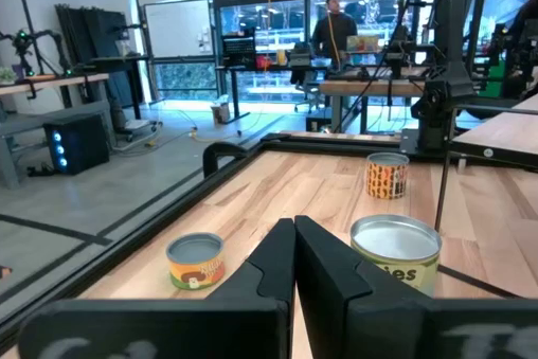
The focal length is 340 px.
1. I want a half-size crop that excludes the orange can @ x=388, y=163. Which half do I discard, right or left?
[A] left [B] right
[B] right
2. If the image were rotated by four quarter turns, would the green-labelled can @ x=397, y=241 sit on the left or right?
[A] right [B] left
[A] right
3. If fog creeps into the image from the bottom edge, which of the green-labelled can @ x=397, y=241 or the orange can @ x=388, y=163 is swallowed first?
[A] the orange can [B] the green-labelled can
[B] the green-labelled can
